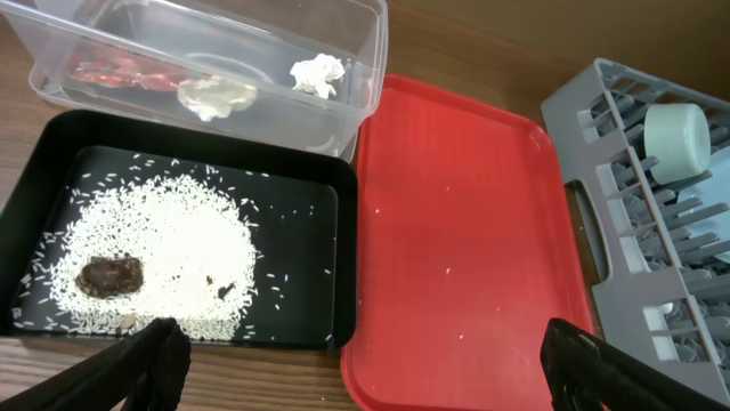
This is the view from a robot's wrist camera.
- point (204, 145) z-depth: 35.4 cm
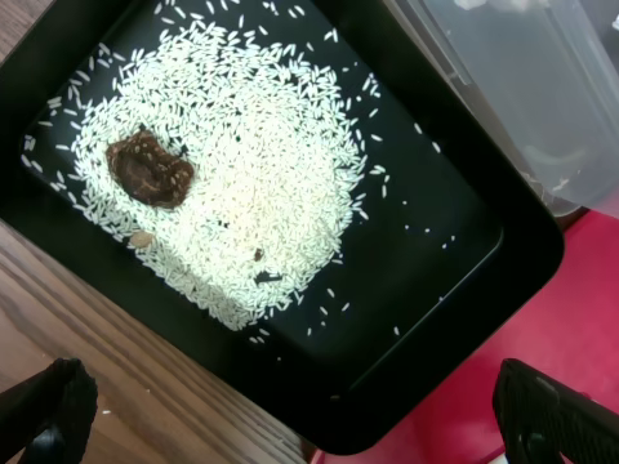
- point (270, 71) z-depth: 22.0 cm
